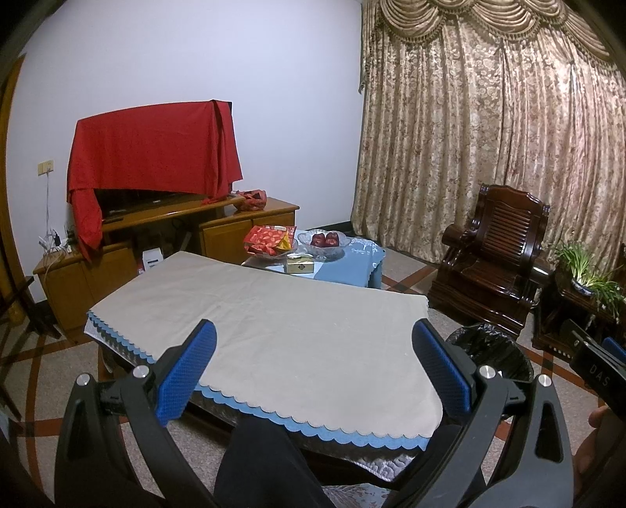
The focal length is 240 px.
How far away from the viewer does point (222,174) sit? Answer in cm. Around 142.9 cm.
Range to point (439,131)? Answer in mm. 1986 mm or so.
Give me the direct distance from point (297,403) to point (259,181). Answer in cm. Best guess: 196.9 cm.
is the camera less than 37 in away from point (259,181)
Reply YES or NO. NO.
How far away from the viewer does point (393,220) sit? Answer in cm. It's roughly 266.3 cm from the lens.
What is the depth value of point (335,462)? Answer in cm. The depth is 45.5 cm.
